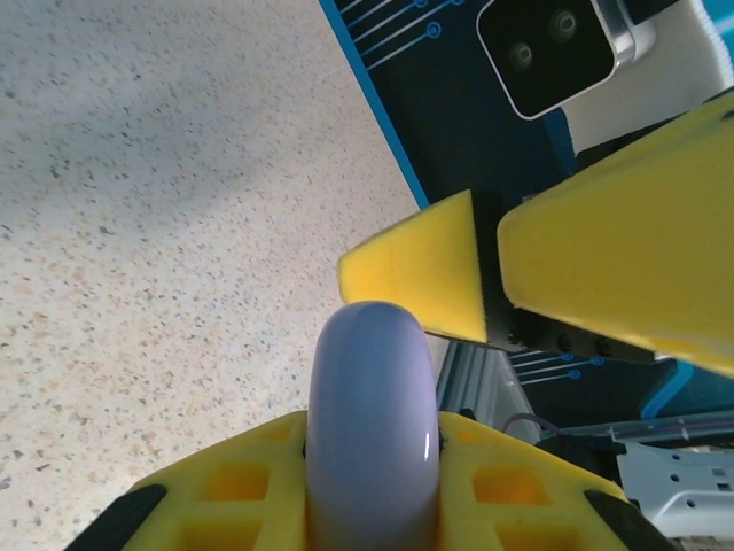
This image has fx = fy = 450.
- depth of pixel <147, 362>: 21.3 cm.
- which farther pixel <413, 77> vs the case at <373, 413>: Pixel <413, 77>.
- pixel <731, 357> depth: 6.1 cm.
